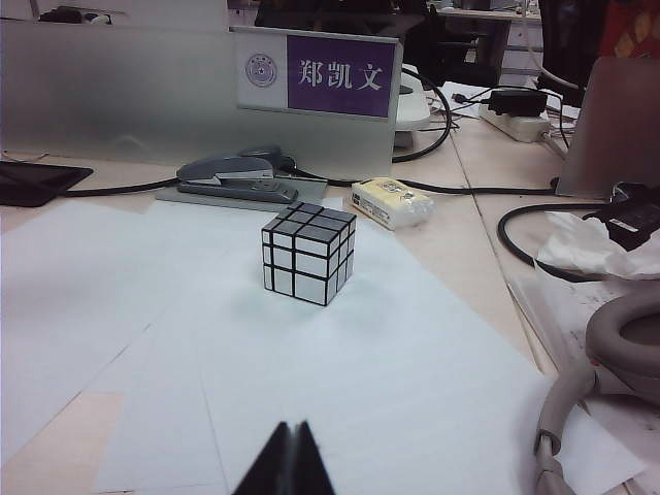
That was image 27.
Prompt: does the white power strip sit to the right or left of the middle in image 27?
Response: right

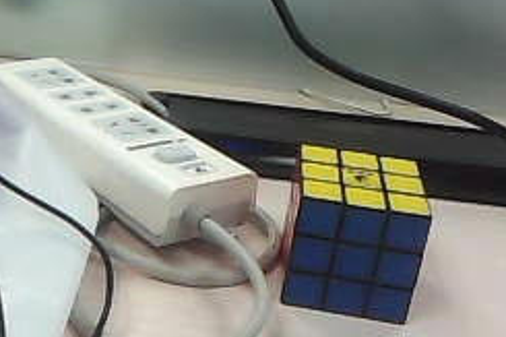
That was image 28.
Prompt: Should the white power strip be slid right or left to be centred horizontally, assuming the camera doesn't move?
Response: right

